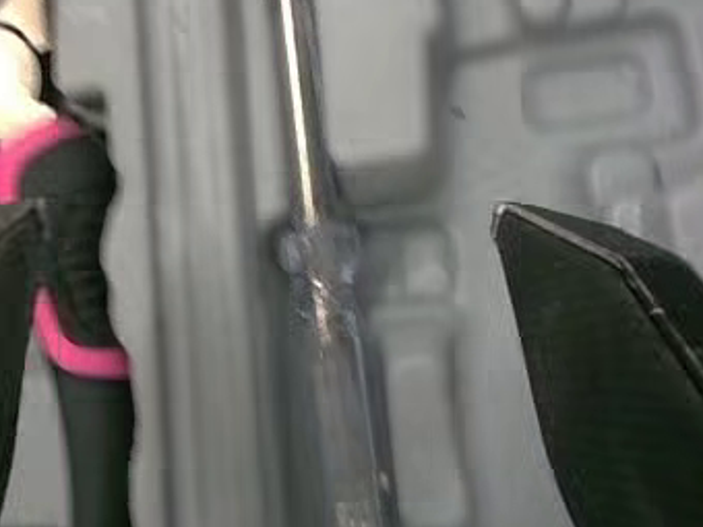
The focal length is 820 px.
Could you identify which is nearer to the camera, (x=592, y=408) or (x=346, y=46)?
(x=592, y=408)

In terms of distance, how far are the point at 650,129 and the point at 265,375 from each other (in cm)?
7.1

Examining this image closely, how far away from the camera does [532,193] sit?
13.5 centimetres

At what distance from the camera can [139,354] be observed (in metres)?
0.123

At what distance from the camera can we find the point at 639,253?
7.8 cm

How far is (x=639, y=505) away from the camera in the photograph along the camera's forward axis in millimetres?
74

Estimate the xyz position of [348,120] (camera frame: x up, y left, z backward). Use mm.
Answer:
(22, 1, -124)

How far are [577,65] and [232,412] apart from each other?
0.255ft

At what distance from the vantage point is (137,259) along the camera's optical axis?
0.405 feet

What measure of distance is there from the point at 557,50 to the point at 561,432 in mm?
70

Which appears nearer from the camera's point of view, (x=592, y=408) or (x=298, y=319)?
(x=592, y=408)

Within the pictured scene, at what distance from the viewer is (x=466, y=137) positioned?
0.136 metres

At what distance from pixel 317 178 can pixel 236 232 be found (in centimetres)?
1.5

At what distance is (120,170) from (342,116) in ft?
0.118

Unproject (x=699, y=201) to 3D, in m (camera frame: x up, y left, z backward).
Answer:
(0.009, -0.049, -0.121)

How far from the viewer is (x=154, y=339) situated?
123mm

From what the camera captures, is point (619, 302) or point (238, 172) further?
point (238, 172)

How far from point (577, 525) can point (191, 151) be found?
0.075 meters

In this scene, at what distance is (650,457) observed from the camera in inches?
2.84

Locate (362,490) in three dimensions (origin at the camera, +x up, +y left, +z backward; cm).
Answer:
(-3.6, -0.1, -13.3)

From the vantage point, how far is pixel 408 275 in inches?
5.48
